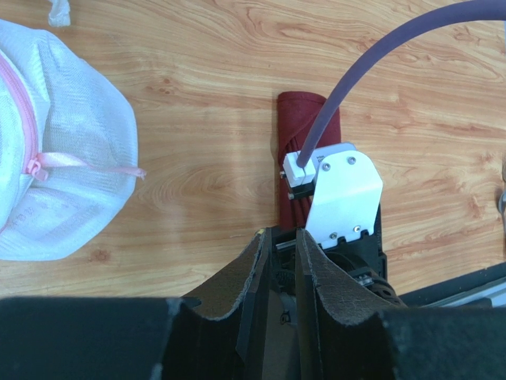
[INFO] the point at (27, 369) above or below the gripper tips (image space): Below
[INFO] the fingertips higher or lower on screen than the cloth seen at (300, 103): Lower
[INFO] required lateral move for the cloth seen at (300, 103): Right
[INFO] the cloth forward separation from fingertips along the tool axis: 10.2 inches
